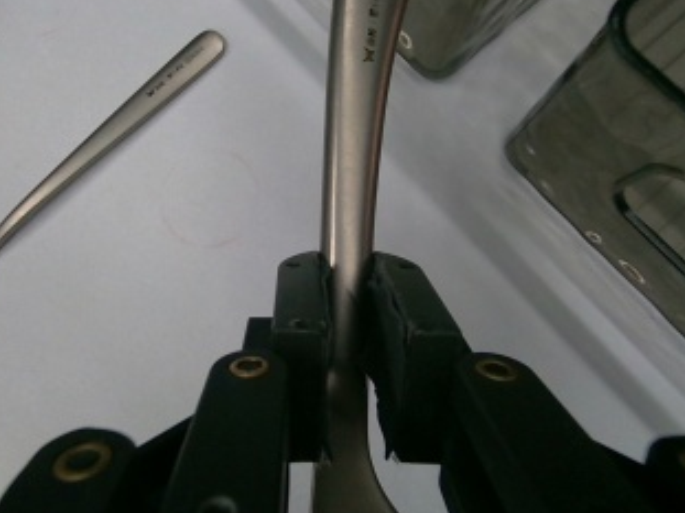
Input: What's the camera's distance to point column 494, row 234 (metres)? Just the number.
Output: 0.180
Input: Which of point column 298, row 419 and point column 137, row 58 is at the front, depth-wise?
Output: point column 298, row 419
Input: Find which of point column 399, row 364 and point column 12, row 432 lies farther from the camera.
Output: point column 12, row 432
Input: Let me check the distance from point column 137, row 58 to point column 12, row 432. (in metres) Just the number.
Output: 0.155
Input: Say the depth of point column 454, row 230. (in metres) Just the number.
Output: 0.180
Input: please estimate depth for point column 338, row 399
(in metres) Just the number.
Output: 0.090
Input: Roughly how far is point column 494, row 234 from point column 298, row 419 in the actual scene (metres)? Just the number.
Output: 0.128
